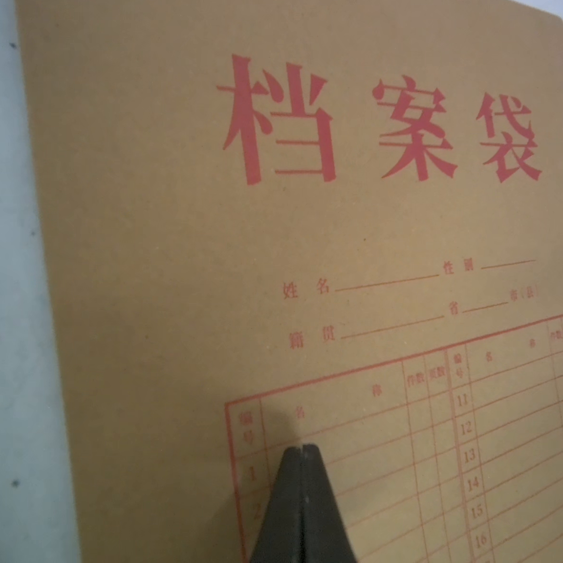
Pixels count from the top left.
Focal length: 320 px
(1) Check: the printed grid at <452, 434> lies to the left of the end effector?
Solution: no
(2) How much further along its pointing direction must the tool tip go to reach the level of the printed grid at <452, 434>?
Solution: 0.019m
